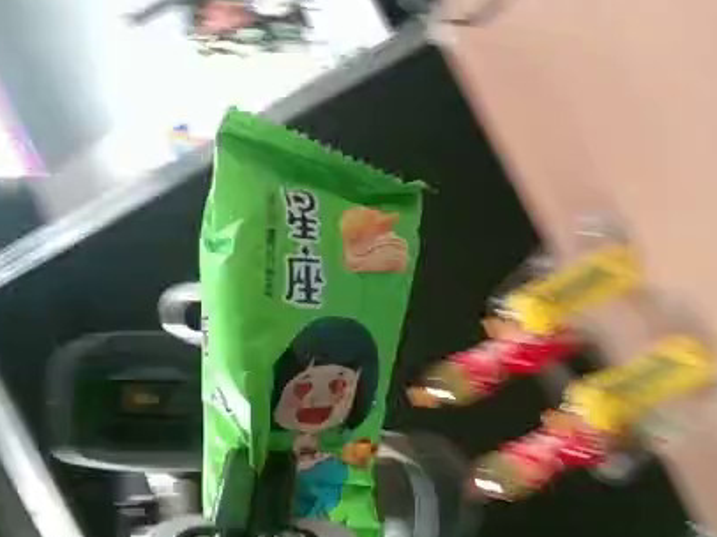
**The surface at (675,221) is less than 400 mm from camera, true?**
Nope

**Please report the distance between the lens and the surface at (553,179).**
It's about 101.1 cm away.

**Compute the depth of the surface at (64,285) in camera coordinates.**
It's 134.6 cm away.

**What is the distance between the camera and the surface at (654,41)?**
Roughly 60.9 cm.

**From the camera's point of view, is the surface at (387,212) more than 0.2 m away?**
Nope

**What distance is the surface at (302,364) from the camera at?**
It's 14.5 cm away.

